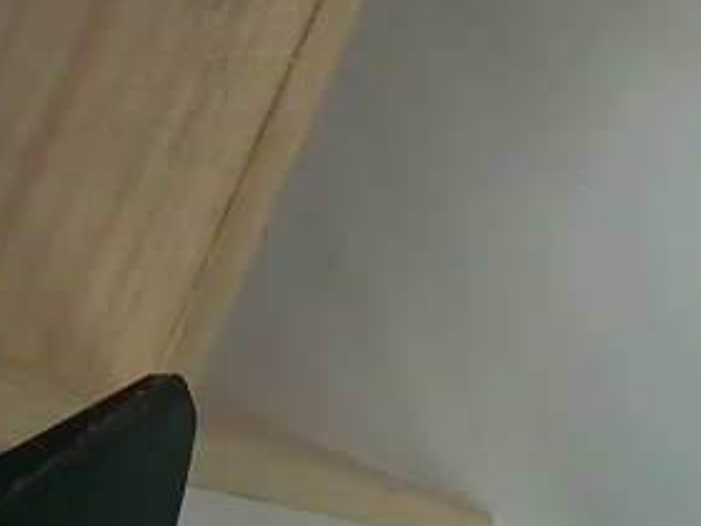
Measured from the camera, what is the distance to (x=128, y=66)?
0.302 metres

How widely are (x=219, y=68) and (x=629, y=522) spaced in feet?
0.796

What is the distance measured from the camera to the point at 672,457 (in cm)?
38.5

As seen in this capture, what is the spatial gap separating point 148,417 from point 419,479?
0.325 m

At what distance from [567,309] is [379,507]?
0.139m

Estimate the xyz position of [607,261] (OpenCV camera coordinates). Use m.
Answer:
(0.115, -0.001, 0.430)

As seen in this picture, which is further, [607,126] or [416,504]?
[607,126]

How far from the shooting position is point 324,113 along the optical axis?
0.554 meters

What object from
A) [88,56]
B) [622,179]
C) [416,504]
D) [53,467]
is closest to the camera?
[53,467]

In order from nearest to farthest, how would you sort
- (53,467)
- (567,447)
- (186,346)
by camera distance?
(53,467), (186,346), (567,447)

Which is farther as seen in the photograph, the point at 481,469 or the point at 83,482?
the point at 481,469

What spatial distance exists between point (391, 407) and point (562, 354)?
8.8 centimetres

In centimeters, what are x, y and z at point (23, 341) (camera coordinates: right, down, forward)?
(-9.0, 2.2, 28.4)

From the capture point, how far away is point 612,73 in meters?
0.461

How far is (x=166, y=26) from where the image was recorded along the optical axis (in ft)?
0.980

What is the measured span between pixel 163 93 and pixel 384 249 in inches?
8.88

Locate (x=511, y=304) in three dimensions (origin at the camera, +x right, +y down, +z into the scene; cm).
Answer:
(7.5, 1.9, 44.9)

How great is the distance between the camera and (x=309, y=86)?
271mm

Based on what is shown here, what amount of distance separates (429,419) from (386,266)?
8.5 cm

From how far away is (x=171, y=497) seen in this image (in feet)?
0.476

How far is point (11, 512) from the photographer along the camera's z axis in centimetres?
9.7

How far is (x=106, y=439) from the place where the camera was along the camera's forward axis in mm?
120

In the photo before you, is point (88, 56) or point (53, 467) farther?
point (88, 56)
